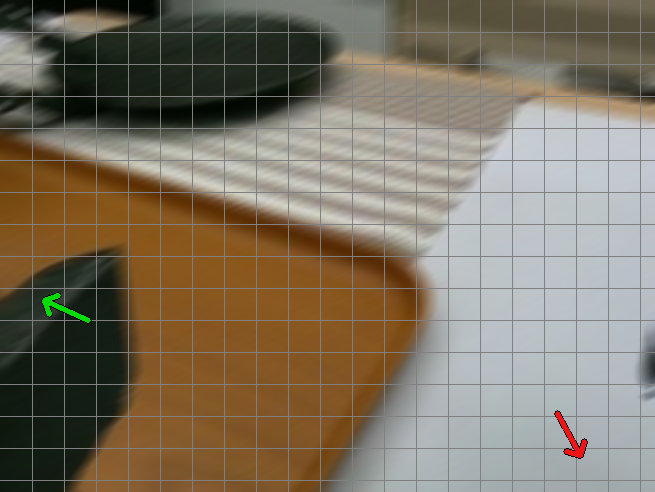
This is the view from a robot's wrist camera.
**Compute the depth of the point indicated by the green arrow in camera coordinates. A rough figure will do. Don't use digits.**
eight centimetres

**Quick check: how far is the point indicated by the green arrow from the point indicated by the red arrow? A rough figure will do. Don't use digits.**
sixteen centimetres

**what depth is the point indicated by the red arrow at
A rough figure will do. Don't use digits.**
eighteen centimetres

